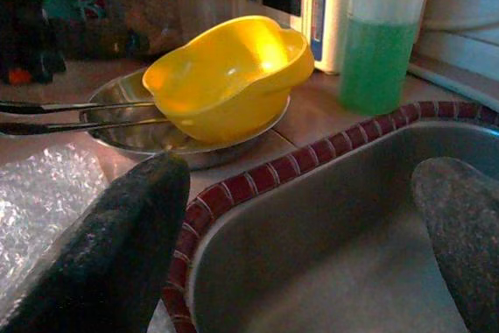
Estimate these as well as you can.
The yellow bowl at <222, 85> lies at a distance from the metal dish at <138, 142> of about 86 millimetres.
